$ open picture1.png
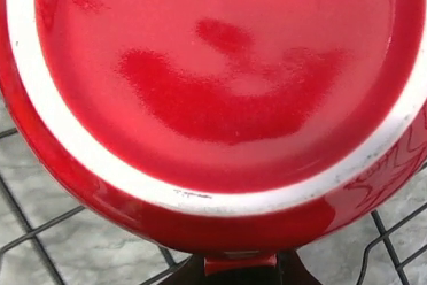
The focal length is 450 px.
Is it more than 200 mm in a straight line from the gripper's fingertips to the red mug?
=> Nope
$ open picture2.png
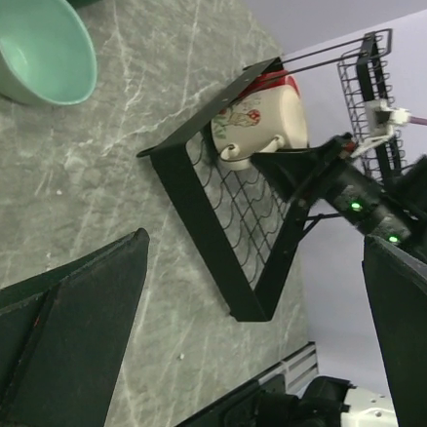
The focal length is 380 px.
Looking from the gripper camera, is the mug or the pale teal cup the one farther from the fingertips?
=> The mug
